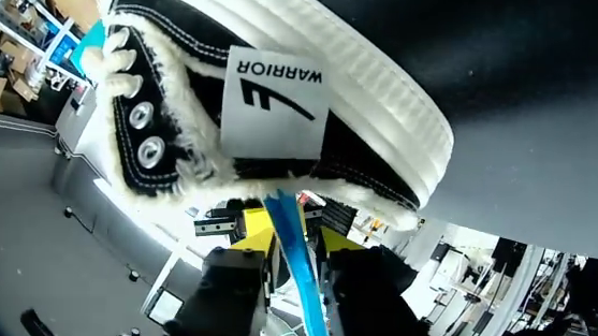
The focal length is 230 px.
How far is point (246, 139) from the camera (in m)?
0.078
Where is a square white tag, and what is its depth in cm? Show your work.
Pixel: (275, 105)
Endpoints: (271, 158), (279, 54)
Apparent span = sqrt((279 - 271)^2 + (158 - 54)^2) = 104 px
Real span: about 3.8 cm
Distance from the camera = focal length * real span / apparent span = 230 * 3.8 / 104 = 8.4 cm
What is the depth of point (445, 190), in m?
0.150
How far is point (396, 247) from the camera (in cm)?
128.3
